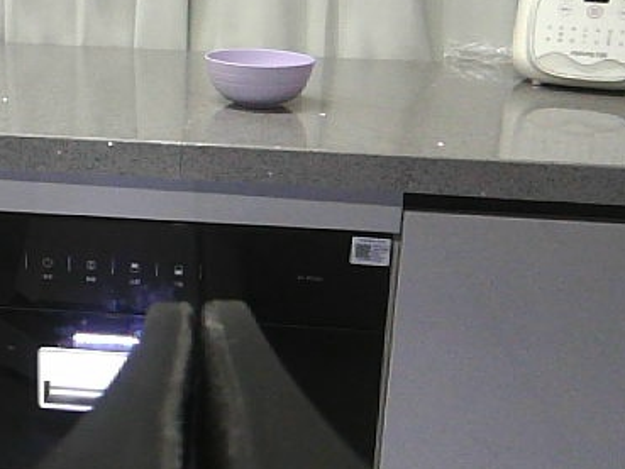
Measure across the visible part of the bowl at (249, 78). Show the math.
Physical size ≈ 11.3 cm
Edge pixels: (210, 78), (307, 78)
Size in the image = 307 - 210 = 97 px
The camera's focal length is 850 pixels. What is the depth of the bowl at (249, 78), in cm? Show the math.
Depth = focal length * physical size / size in the image = 850 * 11.3 / 97 = 99.0 cm
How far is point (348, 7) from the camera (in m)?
1.44
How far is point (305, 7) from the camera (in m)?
1.44
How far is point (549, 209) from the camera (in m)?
0.85
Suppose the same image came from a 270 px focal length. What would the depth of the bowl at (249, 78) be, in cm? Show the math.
Depth = focal length * physical size / size in the image = 270 * 11.3 / 97 = 31.5 cm
